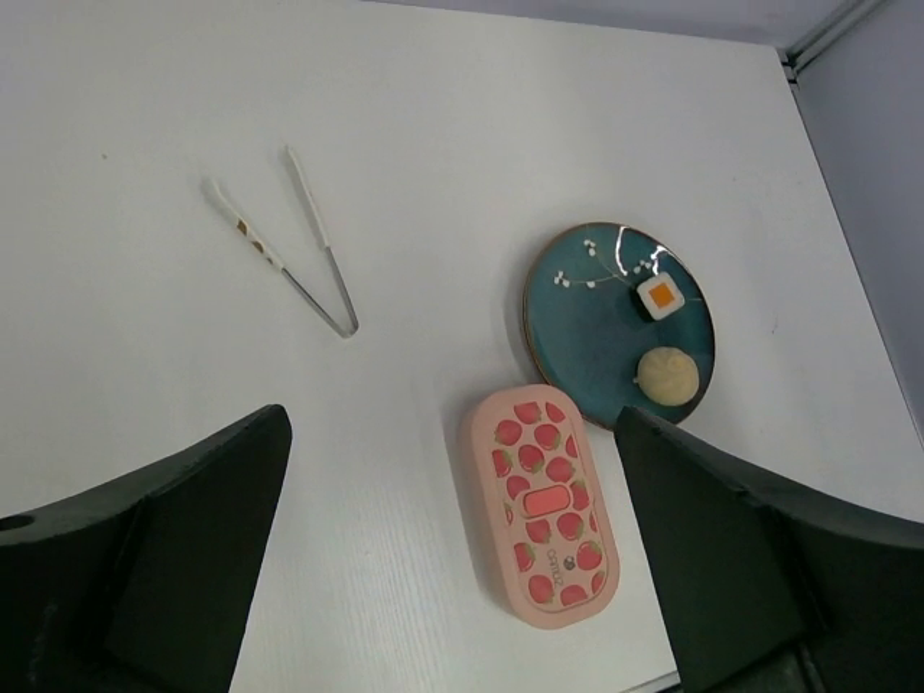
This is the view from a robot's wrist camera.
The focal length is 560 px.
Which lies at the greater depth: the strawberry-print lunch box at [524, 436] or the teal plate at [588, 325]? teal plate
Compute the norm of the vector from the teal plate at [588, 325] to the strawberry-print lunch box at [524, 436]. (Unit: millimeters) 155
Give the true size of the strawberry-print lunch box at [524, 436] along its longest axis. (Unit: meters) 0.186
